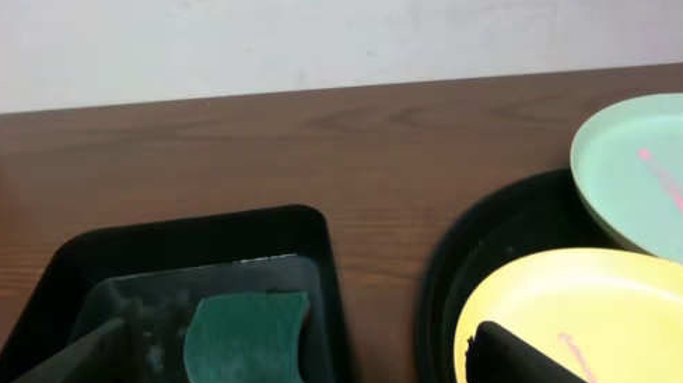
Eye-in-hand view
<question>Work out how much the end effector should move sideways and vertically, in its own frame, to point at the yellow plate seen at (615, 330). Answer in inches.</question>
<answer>It's 7.1 in right and 4.6 in down in the gripper's frame.</answer>
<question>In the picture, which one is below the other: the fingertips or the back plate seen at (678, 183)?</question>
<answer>The fingertips appear below the back plate seen at (678, 183) in the picture.</answer>
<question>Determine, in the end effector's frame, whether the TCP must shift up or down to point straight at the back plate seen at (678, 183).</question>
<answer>In the tool frame, pointing straight at the back plate seen at (678, 183) requires the gripper to move down.</answer>
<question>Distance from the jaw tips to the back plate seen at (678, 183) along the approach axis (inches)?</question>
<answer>Around 8.9 in to go.</answer>
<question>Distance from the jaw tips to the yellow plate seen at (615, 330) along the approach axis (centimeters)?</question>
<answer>The yellow plate seen at (615, 330): 12.4 cm.</answer>
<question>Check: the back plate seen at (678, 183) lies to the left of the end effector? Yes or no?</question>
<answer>No</answer>
